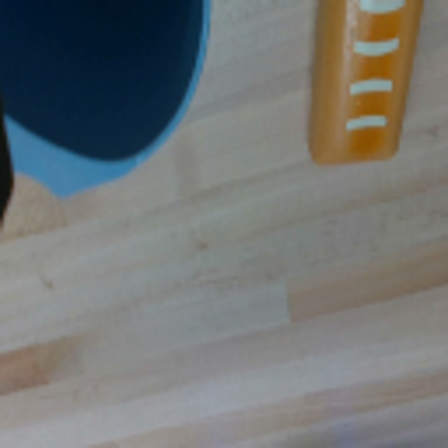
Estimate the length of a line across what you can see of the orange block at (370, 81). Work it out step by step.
True span: about 4.6 cm
Edges: (312, 77), (406, 84)
Span in the image = sqrt((406 - 312)^2 + (84 - 77)^2) = 94 px
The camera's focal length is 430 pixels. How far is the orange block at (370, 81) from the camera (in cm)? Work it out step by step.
Distance = focal length * true span / span in the image = 430 * 4.6 / 94 = 21.0 cm
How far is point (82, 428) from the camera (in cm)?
38.3
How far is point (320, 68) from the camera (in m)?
0.224
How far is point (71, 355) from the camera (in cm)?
33.6
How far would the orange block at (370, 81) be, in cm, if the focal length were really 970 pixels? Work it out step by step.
Distance = focal length * true span / span in the image = 970 * 4.6 / 94 = 47.5 cm
